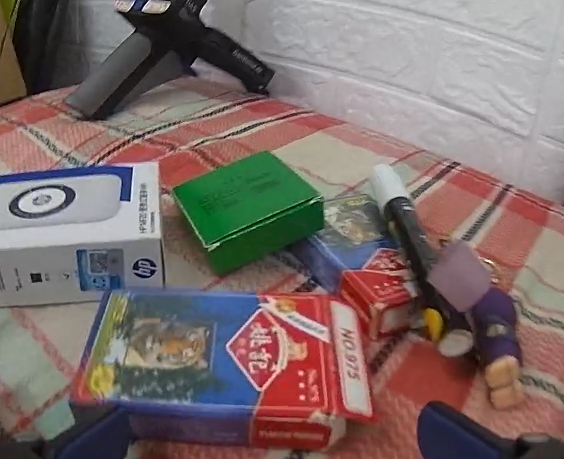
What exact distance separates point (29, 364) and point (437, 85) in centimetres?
38.9

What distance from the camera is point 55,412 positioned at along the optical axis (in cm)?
18.4

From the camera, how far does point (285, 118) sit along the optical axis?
1.640 ft

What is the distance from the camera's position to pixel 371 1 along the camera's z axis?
0.433 meters

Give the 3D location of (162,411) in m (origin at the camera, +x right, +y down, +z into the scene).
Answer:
(-0.042, 0.063, 0.162)

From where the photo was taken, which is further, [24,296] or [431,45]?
[431,45]

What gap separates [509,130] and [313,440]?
33.2 cm

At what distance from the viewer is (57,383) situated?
19.7 centimetres

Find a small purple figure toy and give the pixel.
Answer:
(497, 333)

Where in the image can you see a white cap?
(388,184)

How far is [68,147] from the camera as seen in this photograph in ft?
1.391

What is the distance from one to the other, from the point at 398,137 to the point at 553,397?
0.307 meters

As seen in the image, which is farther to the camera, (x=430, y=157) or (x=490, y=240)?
(x=430, y=157)

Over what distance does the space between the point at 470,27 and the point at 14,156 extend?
0.415 metres

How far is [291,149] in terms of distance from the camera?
44.0 cm

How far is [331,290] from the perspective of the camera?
25.8cm

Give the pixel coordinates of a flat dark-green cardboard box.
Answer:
(251,217)

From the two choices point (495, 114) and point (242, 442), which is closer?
point (242, 442)

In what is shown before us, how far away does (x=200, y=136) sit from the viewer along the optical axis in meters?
0.455

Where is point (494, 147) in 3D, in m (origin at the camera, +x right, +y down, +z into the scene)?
(0.185, -0.077, 0.404)
